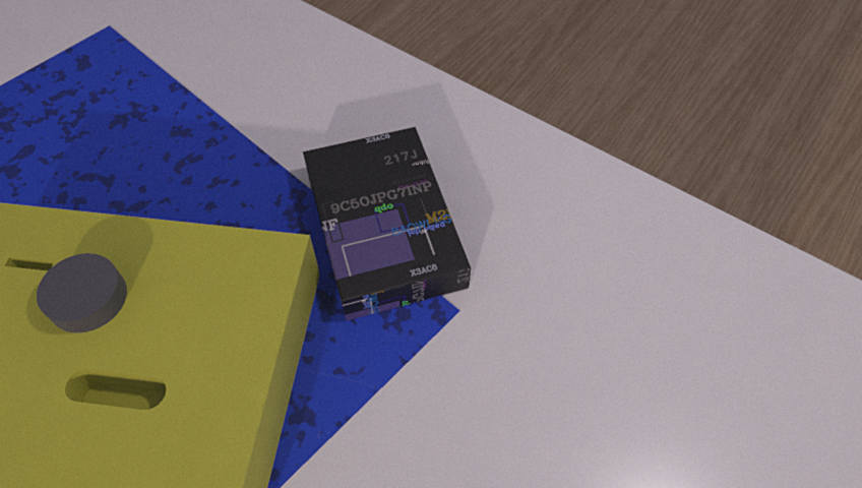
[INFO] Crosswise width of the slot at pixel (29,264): 0.5 cm
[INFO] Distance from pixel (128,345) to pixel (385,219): 13.0 cm
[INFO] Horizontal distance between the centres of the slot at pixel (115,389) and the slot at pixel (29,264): 8.0 cm
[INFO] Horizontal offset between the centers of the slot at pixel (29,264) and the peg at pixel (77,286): 3.6 cm
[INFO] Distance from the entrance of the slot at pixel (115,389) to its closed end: 1.7 cm
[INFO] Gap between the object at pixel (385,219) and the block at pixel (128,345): 0.7 cm
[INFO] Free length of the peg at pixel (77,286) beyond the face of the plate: 1.1 cm
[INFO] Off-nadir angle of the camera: 33°
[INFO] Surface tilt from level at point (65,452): 0°
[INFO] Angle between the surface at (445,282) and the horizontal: 90°
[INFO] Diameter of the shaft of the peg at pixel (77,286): 3.3 cm
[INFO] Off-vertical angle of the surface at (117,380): 1°
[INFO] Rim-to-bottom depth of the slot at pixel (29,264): 0.8 cm
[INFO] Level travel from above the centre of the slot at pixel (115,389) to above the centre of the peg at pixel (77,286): 4.7 cm
